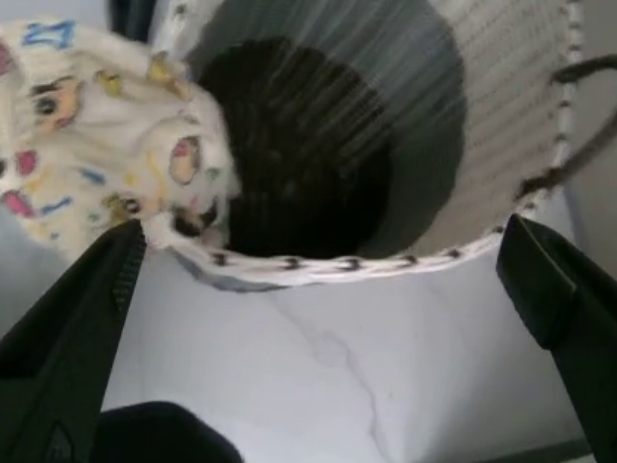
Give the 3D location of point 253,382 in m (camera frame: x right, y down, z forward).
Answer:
(-0.083, 0.227, 0.709)

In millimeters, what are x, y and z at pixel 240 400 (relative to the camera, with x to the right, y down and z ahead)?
(-101, 250, 696)

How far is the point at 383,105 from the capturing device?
725 millimetres

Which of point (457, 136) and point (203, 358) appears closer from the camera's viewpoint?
point (457, 136)

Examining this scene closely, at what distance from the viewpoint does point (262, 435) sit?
27.49 inches

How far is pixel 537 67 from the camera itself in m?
0.48

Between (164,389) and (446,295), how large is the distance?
0.53m

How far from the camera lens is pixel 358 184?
75.0 centimetres

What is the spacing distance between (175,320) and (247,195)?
22.5cm

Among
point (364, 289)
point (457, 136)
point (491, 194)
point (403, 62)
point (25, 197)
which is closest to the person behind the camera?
point (25, 197)

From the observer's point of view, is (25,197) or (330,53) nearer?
(25,197)

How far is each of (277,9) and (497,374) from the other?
0.75 meters

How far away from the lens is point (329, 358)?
76.9 centimetres

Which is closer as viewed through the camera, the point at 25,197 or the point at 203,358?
the point at 25,197

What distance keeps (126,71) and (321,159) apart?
57.8cm

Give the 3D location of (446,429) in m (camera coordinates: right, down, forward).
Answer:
(0.241, 0.348, 0.835)

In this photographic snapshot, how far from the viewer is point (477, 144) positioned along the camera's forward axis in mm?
518

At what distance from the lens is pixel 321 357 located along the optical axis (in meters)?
0.76

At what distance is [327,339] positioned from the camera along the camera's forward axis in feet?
2.54

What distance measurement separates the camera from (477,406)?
875mm

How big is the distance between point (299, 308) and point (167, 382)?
0.23m

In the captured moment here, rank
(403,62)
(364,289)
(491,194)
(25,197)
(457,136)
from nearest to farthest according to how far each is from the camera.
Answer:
(25,197) < (491,194) < (457,136) < (403,62) < (364,289)

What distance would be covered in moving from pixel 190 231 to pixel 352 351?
0.55 metres
